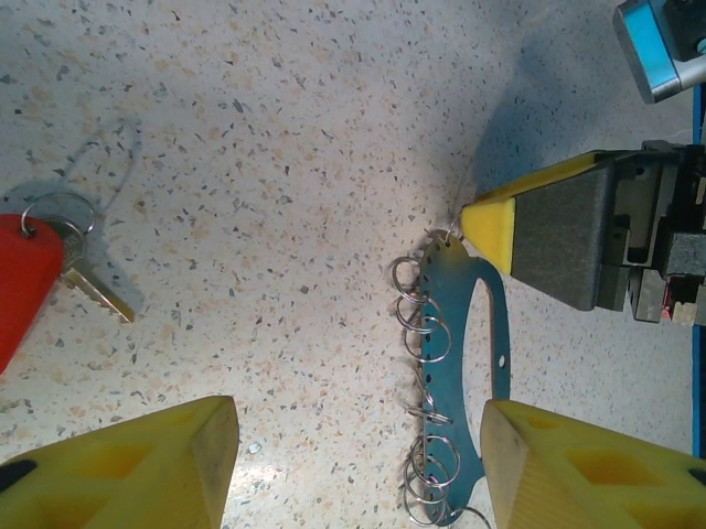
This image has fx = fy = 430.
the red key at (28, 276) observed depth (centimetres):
11.4
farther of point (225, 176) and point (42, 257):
point (225, 176)
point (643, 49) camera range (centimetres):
16.1
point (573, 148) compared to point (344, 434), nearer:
point (344, 434)
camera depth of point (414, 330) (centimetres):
21.3
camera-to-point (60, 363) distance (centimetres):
12.3
